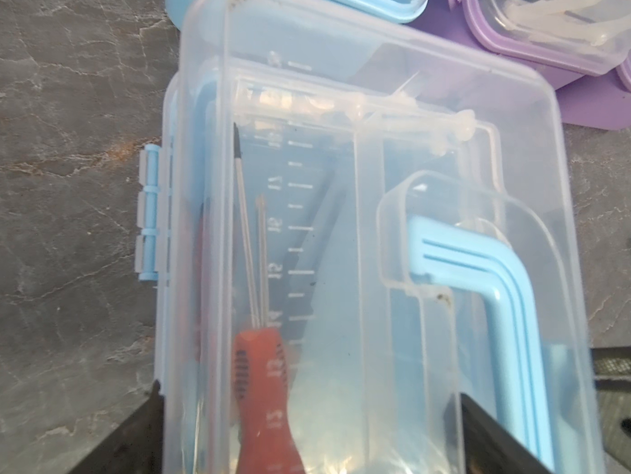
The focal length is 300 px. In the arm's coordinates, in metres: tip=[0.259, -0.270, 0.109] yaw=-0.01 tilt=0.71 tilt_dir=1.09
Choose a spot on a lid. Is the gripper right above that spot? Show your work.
Lid: pixel (570, 21)
Where the gripper would land: (240, 354)
Offset right in the picture ≈ 0.195 m
Offset up in the picture ≈ 0.201 m
Picture right, in the arm's axes = (cos(yaw), sin(yaw)) = (cos(-0.01), sin(-0.01)) = (1.000, -0.010)
Picture up, in the arm's axes = (-sin(yaw), cos(yaw)) = (0.010, 1.000)
Move = offset right · picture right + offset up · picture up = 0.195 · (1.000, -0.010) + 0.201 · (0.010, 1.000) = (0.197, 0.199) m
New position = tip + move = (0.259, -0.270) + (0.197, 0.199) = (0.456, -0.071) m
Distance to move = √(0.197² + 0.199²) = 0.280 m
Lined up (within 0.02 m)? 0.280 ≥ 0.02, so no
